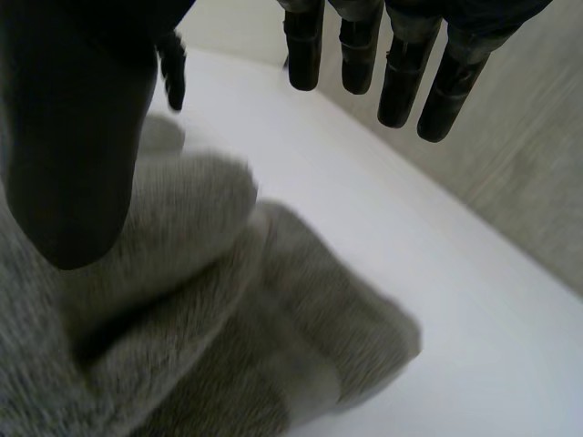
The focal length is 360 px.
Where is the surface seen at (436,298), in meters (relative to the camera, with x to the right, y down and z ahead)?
(0.170, 0.095, 0.410)

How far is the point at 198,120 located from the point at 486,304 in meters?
0.478

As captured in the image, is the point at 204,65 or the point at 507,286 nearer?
the point at 507,286

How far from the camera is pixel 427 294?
1.348 feet

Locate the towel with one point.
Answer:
(210, 319)

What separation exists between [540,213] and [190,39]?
2.390 ft

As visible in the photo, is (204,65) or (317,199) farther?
(204,65)

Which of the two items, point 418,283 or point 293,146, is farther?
point 293,146

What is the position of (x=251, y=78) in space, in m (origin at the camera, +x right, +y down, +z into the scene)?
(-0.078, -0.293, 0.766)

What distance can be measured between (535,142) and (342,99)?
398mm

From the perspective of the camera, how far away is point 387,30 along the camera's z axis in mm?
706

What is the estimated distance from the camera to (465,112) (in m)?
0.615

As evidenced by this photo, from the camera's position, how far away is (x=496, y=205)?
0.595 meters

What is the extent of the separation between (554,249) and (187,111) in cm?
60.6

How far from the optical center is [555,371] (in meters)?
0.379

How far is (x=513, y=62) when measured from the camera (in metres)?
0.557

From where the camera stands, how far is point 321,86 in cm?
84.5

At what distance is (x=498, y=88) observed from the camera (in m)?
0.575
